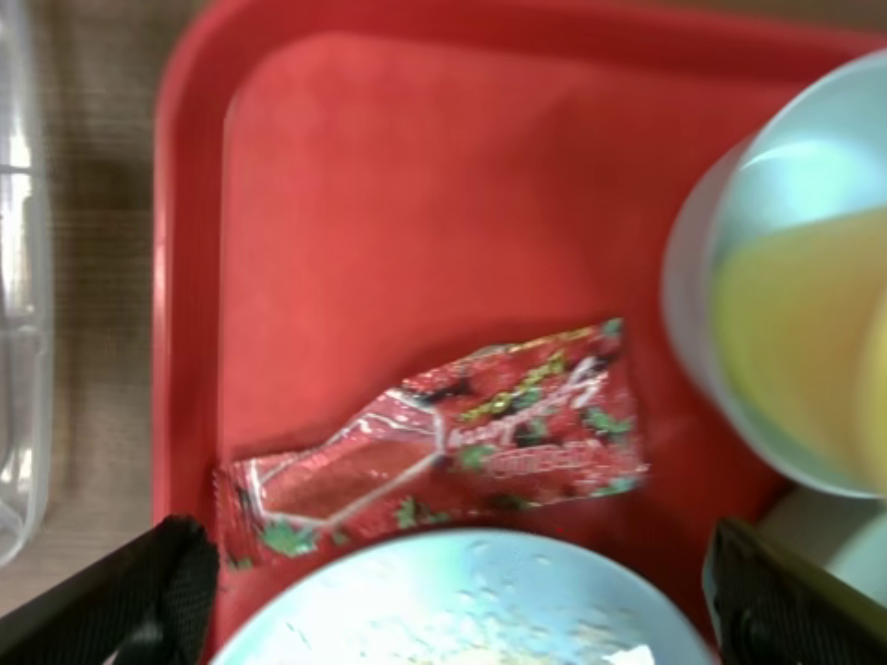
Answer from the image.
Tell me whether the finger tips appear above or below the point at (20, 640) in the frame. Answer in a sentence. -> In the frame, the finger tips are above the point at (20, 640).
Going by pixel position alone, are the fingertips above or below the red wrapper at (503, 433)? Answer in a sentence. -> The fingertips appear below the red wrapper at (503, 433) in the picture.
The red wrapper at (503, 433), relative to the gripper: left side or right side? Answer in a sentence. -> To center on the red wrapper at (503, 433), the arm must translate right.
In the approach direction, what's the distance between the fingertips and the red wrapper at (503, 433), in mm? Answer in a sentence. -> Measured along the approach axis, the fingertips are short of the red wrapper at (503, 433) by 97mm.
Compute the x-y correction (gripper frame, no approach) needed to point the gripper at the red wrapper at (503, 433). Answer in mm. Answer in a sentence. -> The sideways and vertical offset from the gripper's axis to the red wrapper at (503, 433) is 15mm right and 47mm down.
